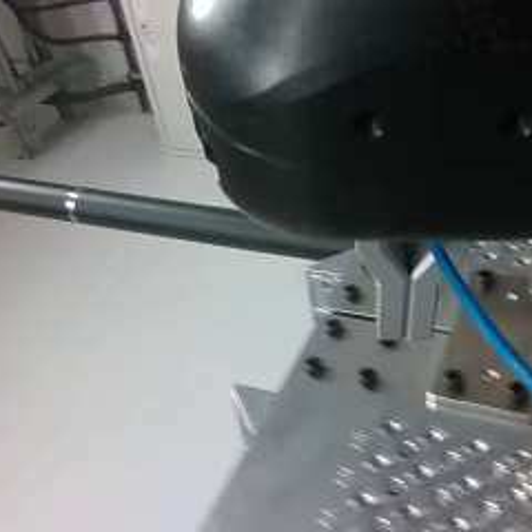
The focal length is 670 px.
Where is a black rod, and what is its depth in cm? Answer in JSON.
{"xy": [131, 213], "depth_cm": 53.1}
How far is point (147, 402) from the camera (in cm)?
127.3
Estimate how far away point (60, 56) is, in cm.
200.1
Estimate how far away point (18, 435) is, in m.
1.237
